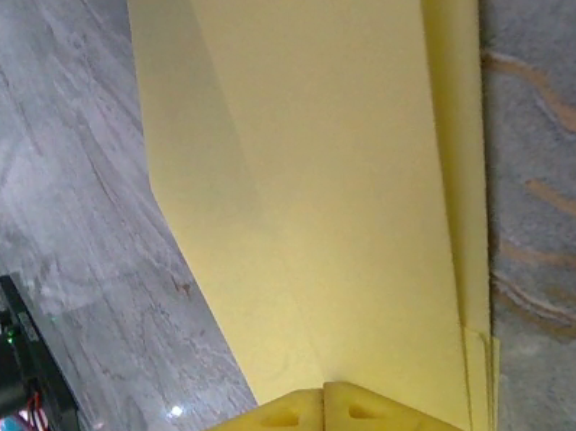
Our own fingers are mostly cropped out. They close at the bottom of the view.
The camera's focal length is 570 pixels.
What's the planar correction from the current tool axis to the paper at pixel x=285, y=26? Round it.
left by 1 cm, up by 6 cm

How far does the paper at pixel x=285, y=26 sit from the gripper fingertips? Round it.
6 cm

